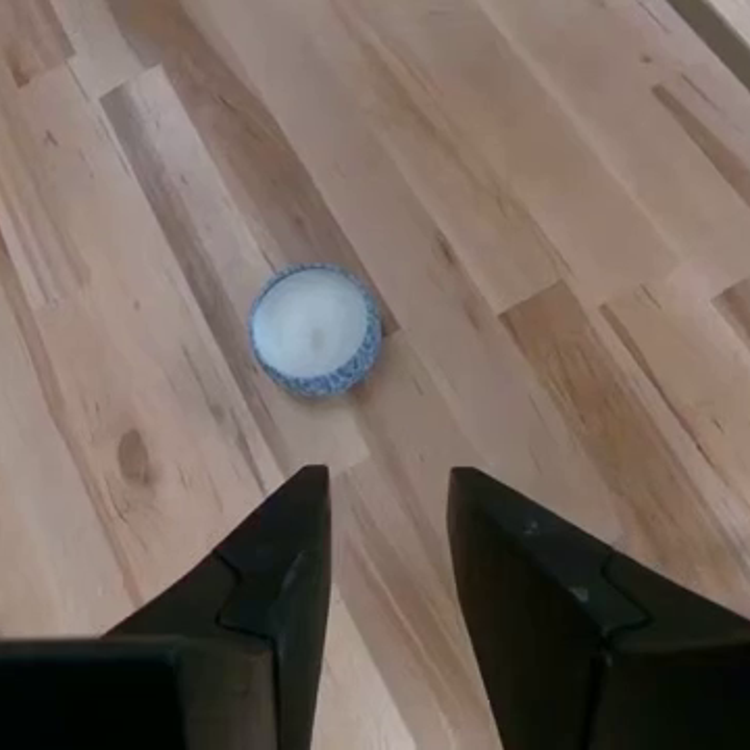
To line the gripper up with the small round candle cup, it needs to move 2 cm left.
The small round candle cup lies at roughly 32 cm from the camera.
